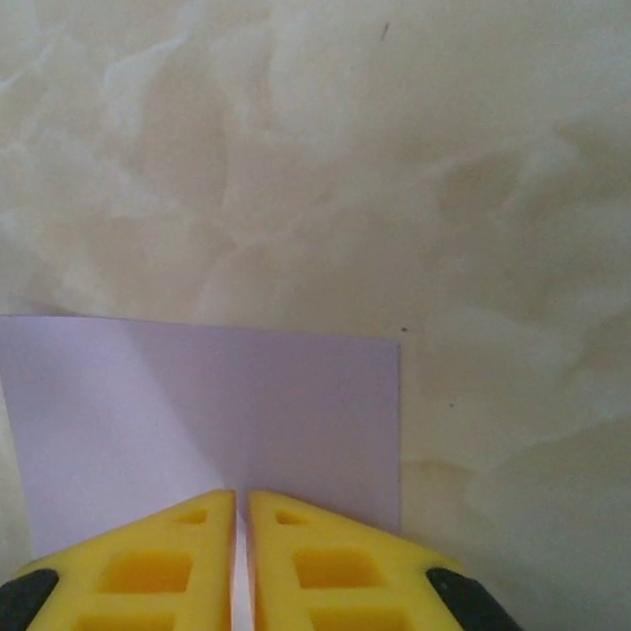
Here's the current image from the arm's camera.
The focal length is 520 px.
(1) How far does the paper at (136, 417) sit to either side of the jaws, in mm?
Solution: left 23 mm
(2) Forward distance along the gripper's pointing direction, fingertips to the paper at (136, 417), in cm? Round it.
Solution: around 2 cm
